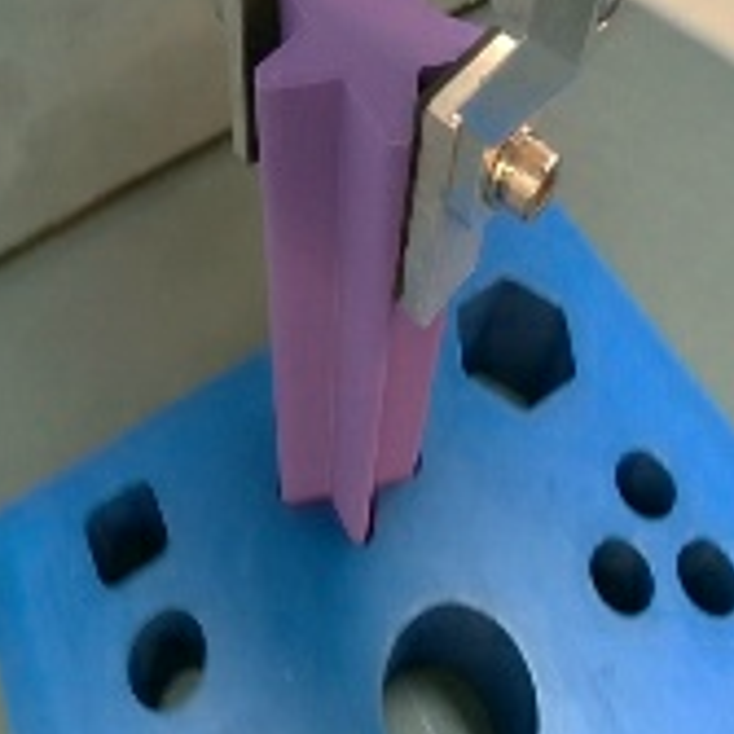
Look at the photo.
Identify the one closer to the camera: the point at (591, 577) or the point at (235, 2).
point at (235, 2)
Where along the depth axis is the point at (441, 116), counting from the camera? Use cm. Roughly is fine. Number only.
11
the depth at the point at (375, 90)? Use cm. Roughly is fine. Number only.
12
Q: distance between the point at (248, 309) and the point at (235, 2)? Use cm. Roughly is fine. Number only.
18
